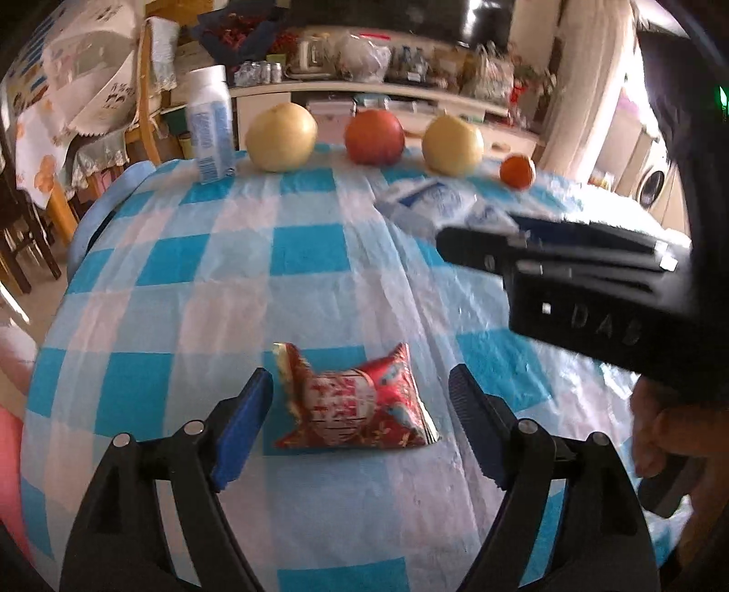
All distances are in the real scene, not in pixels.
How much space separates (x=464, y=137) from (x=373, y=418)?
308 millimetres

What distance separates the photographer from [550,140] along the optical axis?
1.215 metres

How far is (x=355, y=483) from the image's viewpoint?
0.104 metres

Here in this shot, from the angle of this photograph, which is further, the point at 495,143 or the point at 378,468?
the point at 495,143

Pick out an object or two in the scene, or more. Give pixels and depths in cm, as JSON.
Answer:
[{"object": "blue-and-white checked tablecloth", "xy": [192, 283], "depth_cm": 17.0}, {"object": "crumpled red snack wrapper", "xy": [353, 403], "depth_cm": 10.8}]

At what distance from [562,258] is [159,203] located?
13.51 inches

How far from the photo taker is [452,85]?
1.112 m

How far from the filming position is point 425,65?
104.7cm

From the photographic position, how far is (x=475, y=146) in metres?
0.277

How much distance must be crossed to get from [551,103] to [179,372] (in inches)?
80.94

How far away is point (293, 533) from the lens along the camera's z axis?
0.085 m

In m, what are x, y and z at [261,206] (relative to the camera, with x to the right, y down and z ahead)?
(-0.089, -0.083, 0.234)

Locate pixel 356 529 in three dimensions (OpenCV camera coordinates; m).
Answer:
(-0.002, 0.100, 0.089)

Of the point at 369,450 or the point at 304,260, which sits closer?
the point at 369,450

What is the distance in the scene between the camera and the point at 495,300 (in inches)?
7.18

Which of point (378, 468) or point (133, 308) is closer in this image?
point (378, 468)

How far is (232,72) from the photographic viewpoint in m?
0.828

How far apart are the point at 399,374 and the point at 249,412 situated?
2.60 inches
